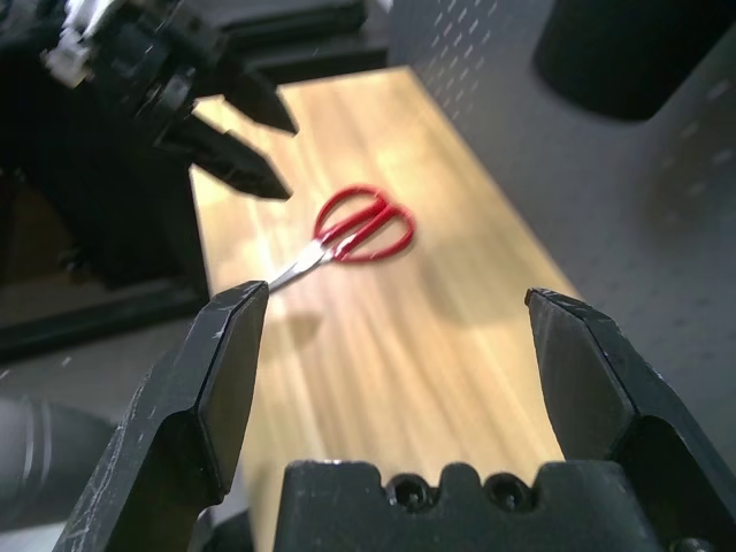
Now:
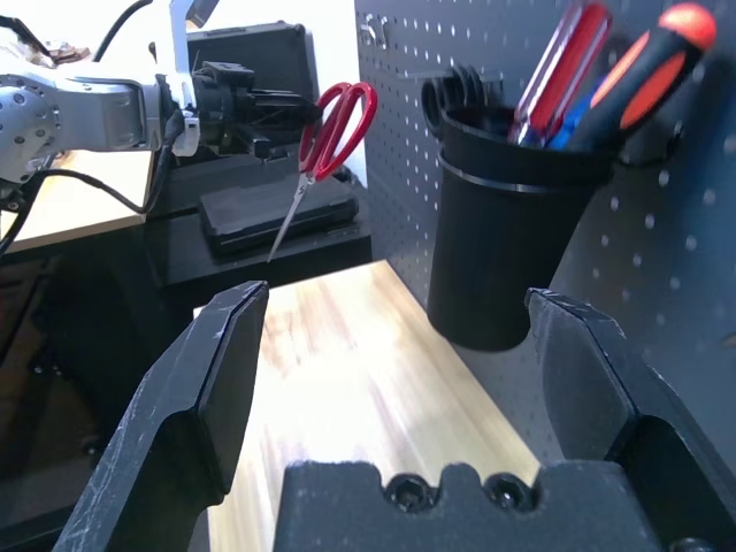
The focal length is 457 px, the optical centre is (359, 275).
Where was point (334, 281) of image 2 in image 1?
[345, 88]
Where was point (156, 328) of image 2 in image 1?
[135, 129]
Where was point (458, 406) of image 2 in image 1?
[487, 227]
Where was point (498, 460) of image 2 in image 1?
[528, 283]
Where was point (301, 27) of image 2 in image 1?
out of view
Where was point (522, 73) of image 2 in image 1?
out of view
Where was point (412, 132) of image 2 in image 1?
out of view
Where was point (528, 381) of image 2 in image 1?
[582, 198]
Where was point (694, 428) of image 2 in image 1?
on the gripper
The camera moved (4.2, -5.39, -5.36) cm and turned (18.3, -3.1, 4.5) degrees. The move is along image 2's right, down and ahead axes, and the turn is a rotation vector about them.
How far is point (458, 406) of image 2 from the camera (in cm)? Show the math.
In image 1: (487, 227)
Lens distortion: small
With the camera's turn undone = (487, 227) rotated by (-18.3, 3.1, -4.5) degrees = (518, 364)
Shift in x = 518 - 458 = 60 px
Pixels from centre = 518 - 359 = 159 px
Depth = (focal length * move right - pixels from centre * move ahead) / shift = (457 * 4.2 - 159 * (-5.36)) / 60 = (1919.4 - (-852.24)) / 60 = 2771.64 / 60 = 46.2 cm
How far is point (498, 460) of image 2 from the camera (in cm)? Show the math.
In image 1: (528, 283)
Lens distortion: small
With the camera's turn undone = (528, 283) rotated by (-18.3, 3.1, -4.5) degrees = (573, 421)
Shift in x = 573 - 498 = 75 px
Pixels from centre = 573 - 359 = 214 px
Depth = (focal length * move right - pixels from centre * move ahead) / shift = (457 * 4.2 - 214 * (-5.36)) / 75 = (1919.4 - (-1147.04)) / 75 = 3066.44 / 75 = 40.9 cm
